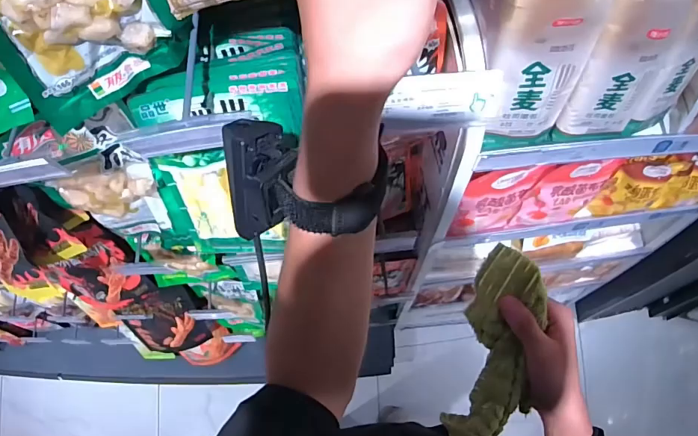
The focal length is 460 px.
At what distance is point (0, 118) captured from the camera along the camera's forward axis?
12.48 inches

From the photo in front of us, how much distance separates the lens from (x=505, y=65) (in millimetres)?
417

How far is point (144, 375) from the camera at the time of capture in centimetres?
143.8

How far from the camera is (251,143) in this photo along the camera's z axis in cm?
25.8

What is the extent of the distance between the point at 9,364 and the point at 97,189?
1.594 metres

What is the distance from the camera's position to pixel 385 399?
5.255ft

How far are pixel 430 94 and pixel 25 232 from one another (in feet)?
1.777

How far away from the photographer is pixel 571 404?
0.372m

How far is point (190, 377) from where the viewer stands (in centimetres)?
142.5

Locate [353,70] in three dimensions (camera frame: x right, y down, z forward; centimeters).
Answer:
(0.4, -6.3, 19.3)

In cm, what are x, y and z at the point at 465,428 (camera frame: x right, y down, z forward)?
(11.6, 18.5, 37.8)

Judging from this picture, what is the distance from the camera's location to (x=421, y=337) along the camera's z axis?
170.4cm

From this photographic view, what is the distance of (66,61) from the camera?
0.309 metres

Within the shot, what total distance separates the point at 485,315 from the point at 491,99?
7.67 inches

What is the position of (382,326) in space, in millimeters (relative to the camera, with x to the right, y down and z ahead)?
(116, 341, 1435)
